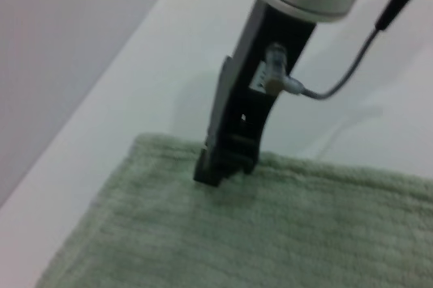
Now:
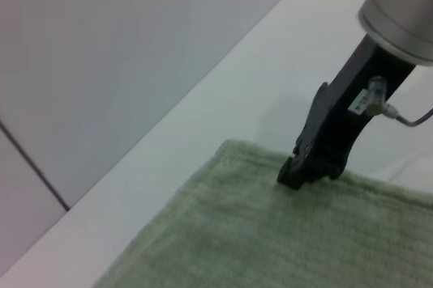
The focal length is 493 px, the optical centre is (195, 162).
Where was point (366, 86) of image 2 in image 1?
[264, 58]
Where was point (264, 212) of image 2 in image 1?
[187, 215]
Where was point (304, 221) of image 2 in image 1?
[231, 219]
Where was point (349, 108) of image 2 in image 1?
[251, 86]
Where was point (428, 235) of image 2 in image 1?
[367, 217]
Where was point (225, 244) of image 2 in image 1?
[147, 261]
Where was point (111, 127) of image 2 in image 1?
[3, 141]
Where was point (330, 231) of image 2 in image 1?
[260, 228]
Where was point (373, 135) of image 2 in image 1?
[296, 106]
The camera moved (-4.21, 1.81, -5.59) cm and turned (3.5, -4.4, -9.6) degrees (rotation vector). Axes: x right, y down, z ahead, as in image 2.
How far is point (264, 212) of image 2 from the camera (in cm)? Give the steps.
Match in image 1: (187, 215)
Lens distortion: small
Corrected for the turn = (187, 215) rotated by (-3.5, 4.4, 9.6) degrees = (213, 247)
Parallax in x = 213 − 264 = -51 px
Pixels from centre = 213 − 195 = 18 px
Depth = (focal length × move right − pixels from centre × move ahead) ÷ parallax = (493 × (-4.21) − 18 × (-5.59)) ÷ (-51) = (-2075.53 − (-100.62)) ÷ (-51) = -1974.91 ÷ (-51) = 38.7 cm
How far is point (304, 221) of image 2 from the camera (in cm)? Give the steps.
Match in image 1: (231, 219)
Lens distortion: small
Corrected for the turn = (231, 219) rotated by (-3.5, 4.4, 9.6) degrees = (257, 259)
Parallax in x = 257 − 304 = -47 px
Pixels from centre = 257 − 195 = 62 px
Depth = (focal length × move right − pixels from centre × move ahead) ÷ parallax = (493 × (-4.21) − 62 × (-5.59)) ÷ (-47) = (-2075.53 − (-346.58)) ÷ (-47) = -1728.95 ÷ (-47) = 36.8 cm
